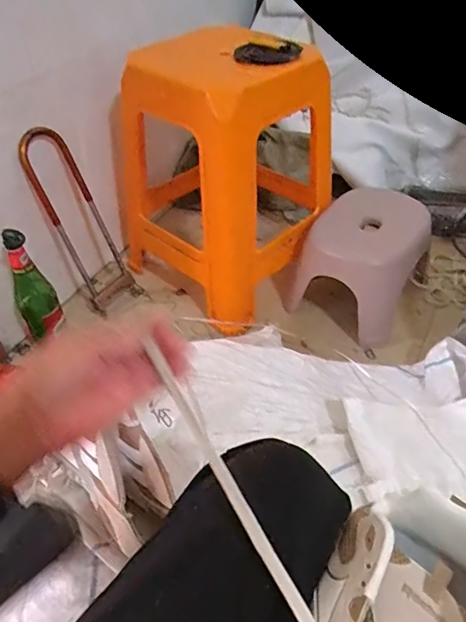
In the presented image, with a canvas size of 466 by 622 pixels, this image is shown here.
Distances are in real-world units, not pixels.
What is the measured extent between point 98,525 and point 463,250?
974mm

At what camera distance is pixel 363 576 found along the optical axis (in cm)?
30.6

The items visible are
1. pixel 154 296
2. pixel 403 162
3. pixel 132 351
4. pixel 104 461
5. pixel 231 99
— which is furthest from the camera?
pixel 403 162

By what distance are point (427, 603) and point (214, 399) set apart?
0.473 m

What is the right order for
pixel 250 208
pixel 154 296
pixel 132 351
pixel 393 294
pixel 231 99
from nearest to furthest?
pixel 132 351, pixel 231 99, pixel 250 208, pixel 393 294, pixel 154 296

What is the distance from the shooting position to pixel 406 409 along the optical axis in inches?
30.40

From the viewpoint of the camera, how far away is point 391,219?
0.948 metres

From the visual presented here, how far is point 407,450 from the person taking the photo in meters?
0.728

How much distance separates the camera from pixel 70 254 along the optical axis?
1063mm

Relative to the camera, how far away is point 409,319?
39.08 inches

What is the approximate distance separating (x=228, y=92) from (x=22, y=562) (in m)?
0.692

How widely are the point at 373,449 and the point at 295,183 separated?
23.16 inches

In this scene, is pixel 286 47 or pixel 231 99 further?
pixel 286 47

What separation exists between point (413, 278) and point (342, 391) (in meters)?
0.399

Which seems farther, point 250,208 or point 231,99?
point 250,208

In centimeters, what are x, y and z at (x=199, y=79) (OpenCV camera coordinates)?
(-5.2, -35.4, 74.3)

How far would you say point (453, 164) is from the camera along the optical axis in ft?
4.227

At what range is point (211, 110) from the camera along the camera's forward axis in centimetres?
73.3

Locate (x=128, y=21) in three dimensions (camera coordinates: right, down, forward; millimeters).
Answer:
(-227, -630, 1061)

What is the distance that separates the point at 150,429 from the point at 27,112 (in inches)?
27.78

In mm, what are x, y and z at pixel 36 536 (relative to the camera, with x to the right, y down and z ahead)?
(-238, 273, 589)

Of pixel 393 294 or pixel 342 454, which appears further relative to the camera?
pixel 393 294

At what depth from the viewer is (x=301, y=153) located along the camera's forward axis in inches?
46.79
